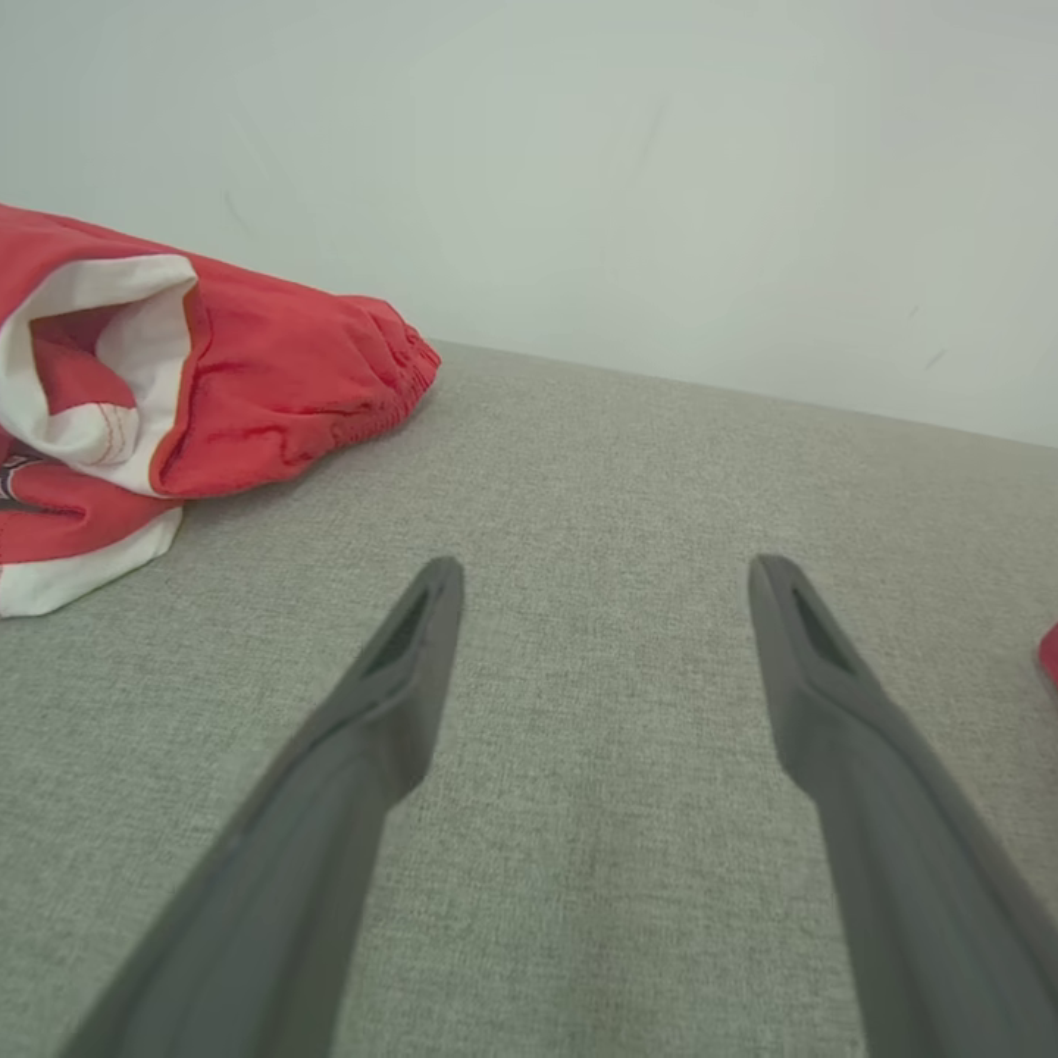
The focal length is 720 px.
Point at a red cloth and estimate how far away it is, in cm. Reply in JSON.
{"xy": [65, 343], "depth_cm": 22.3}
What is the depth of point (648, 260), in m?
0.56
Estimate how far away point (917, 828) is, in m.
0.07
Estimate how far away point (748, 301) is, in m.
0.58
